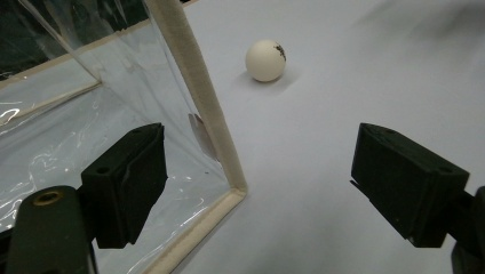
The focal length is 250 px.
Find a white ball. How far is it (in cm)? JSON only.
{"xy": [264, 55], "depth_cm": 22.7}
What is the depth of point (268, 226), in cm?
14.6
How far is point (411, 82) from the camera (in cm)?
22.3
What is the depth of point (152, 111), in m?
0.238
